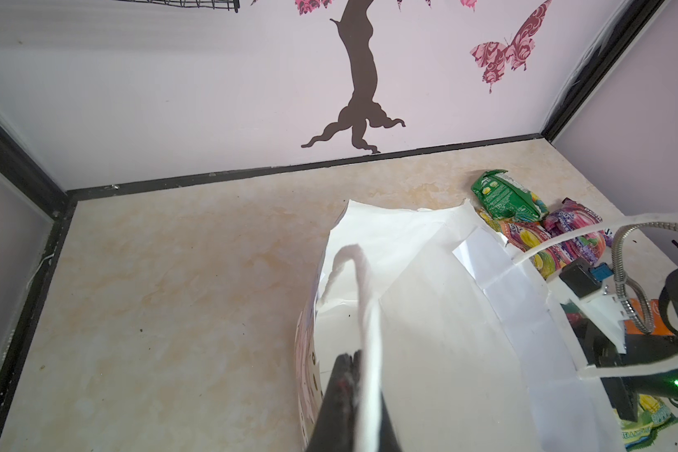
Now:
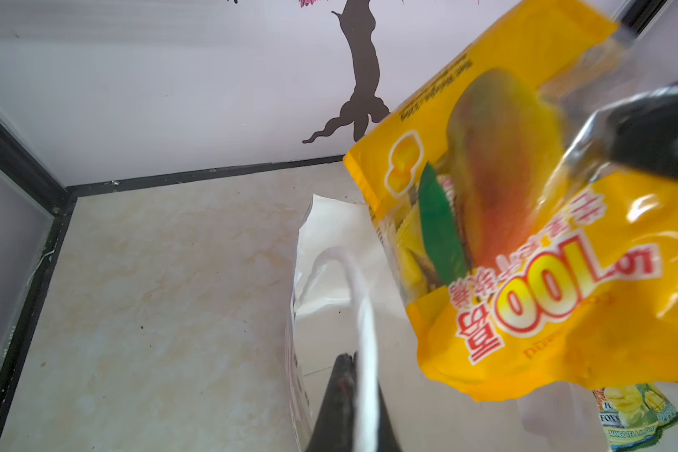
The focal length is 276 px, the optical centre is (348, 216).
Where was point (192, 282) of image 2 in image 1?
[191, 285]
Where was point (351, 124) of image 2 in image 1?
[349, 129]
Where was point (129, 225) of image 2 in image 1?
[128, 228]
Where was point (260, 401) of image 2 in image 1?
[259, 403]
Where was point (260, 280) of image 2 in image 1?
[259, 283]
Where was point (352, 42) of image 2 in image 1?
[350, 48]
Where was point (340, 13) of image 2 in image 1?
[338, 21]
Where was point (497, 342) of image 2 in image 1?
moved
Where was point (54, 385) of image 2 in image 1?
[53, 387]
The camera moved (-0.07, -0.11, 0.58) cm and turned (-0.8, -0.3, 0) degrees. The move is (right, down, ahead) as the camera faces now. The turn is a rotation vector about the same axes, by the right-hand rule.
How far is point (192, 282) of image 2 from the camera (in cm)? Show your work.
Match in image 1: (191, 285)
Lens distortion: small
Without the rotation = (191, 285) rotated by (0.8, 0.3, 0) degrees = (193, 281)
Disparity in x = 193 - 192 = 1 px, too small to triangulate
Estimated depth ≈ 42.1 cm
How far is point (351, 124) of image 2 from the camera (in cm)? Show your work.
Match in image 1: (349, 129)
Lens distortion: small
Without the rotation = (349, 129) rotated by (0.8, 0.3, 0) degrees = (350, 125)
Disparity in x = 350 - 351 = -1 px, too small to triangulate
Estimated depth ≈ 60.9 cm
